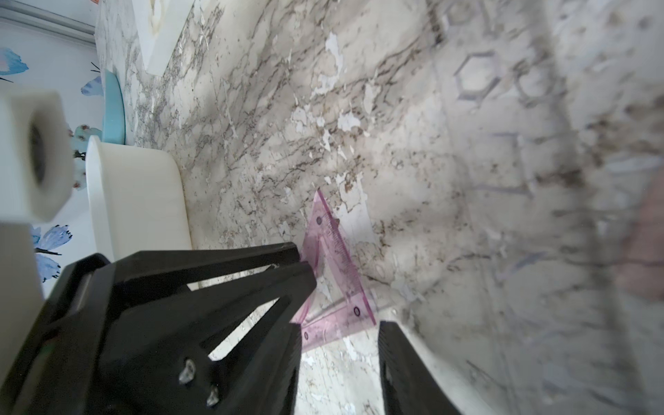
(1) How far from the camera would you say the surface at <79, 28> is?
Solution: 0.524 m
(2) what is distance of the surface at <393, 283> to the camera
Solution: 0.104 m
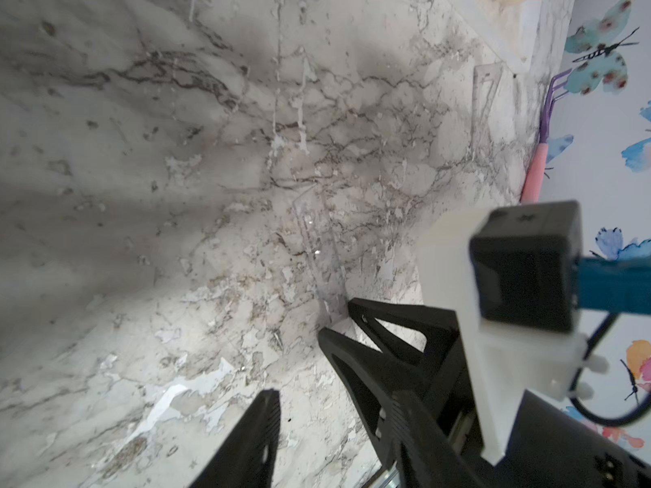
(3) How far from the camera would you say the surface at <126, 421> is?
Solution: 0.121 m
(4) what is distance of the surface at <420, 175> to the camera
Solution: 0.245 m
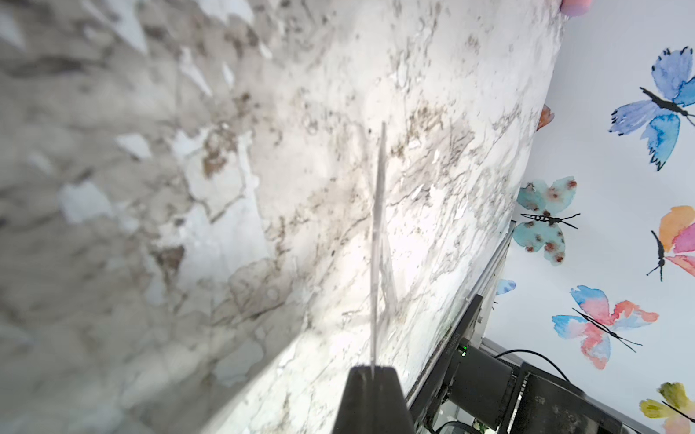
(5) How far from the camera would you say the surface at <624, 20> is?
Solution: 0.360 m
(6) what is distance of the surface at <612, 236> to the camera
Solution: 0.443 m
